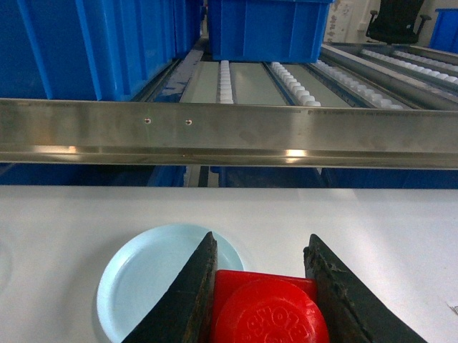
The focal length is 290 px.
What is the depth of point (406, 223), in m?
0.48
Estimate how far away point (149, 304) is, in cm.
34.7
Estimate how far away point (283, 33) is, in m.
0.81
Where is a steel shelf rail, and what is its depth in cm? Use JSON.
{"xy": [189, 138], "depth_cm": 41.0}
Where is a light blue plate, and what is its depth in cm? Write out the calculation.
Pixel: (139, 274)
Endpoints: (101, 323), (178, 224)
Size in the image = √((178 − 101)² + (323 − 224)²) = 125 px
Real size ≈ 15.8 cm
Distance from the camera = focal length × real size ÷ size in the image = 290 × 15.8 ÷ 125 = 36.7 cm
